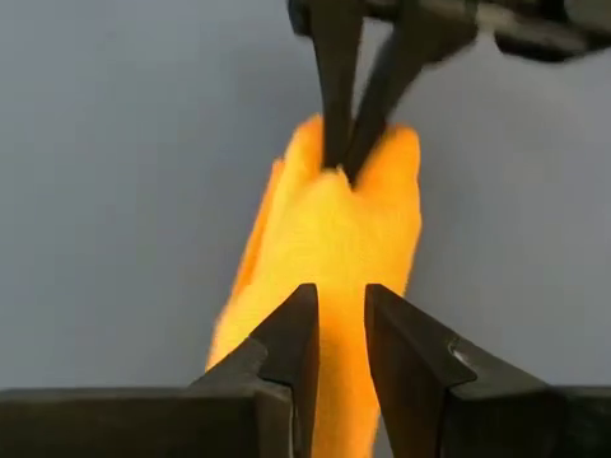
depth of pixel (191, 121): 24.9 centimetres.
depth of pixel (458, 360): 6.6 centimetres.
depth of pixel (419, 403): 6.8 centimetres.
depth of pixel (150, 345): 18.3 centimetres.
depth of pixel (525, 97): 26.7 centimetres.
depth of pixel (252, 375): 6.1 centimetres.
